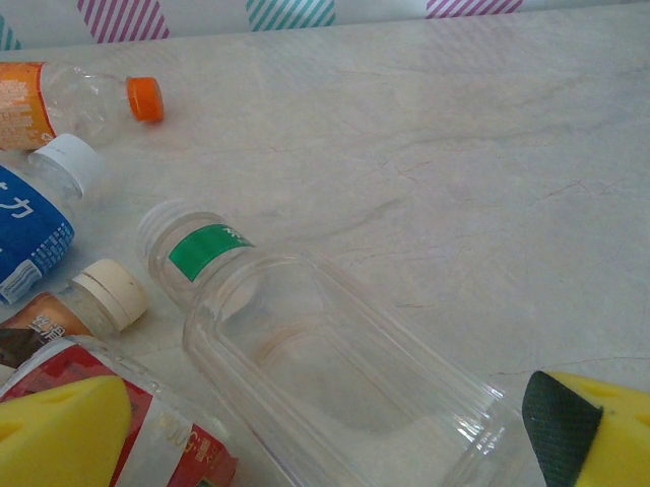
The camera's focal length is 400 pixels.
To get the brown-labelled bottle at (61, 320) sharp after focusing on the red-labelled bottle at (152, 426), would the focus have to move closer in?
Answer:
no
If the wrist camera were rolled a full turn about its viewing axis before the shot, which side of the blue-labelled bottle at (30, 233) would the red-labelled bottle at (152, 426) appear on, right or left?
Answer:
right
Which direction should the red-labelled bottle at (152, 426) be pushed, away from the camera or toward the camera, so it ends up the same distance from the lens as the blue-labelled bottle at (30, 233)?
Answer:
away from the camera
